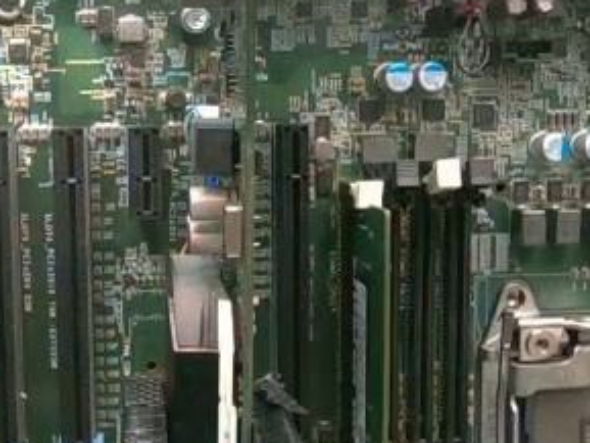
the motherboard at [131, 64] distance from lens = 0.219 m.
pixel [76, 360] z distance from camera = 0.225 m.
depth reading for pixel [519, 121] = 0.243 m.
